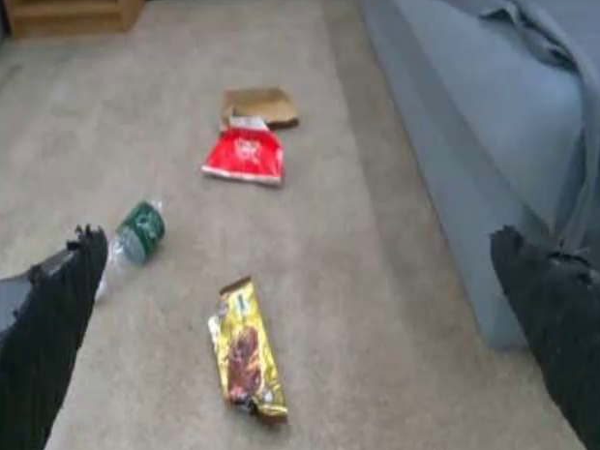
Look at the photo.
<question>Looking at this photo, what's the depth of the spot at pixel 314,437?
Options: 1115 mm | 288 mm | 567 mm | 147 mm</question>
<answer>567 mm</answer>
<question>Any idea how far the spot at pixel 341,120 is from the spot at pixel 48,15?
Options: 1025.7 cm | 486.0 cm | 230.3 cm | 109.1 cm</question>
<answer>109.1 cm</answer>
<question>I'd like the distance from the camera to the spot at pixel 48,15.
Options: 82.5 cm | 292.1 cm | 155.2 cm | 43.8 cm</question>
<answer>155.2 cm</answer>
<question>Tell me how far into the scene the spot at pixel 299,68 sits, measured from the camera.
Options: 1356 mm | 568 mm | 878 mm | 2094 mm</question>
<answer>1356 mm</answer>
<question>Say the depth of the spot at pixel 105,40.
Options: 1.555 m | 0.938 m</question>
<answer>1.555 m</answer>
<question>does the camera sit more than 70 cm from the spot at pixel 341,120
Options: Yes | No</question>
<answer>Yes</answer>
